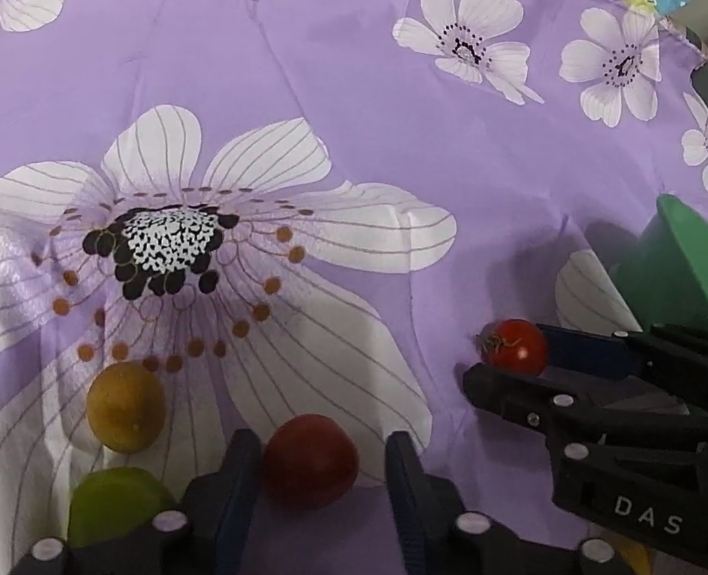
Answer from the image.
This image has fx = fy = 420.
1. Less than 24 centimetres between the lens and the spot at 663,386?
yes
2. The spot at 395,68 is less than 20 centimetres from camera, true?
no
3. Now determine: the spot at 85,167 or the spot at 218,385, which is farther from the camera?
the spot at 85,167
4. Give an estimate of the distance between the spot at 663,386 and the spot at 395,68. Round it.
34 centimetres
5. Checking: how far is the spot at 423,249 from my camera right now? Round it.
18 centimetres
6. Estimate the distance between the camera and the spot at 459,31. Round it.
49 centimetres
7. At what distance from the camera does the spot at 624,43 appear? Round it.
50 centimetres
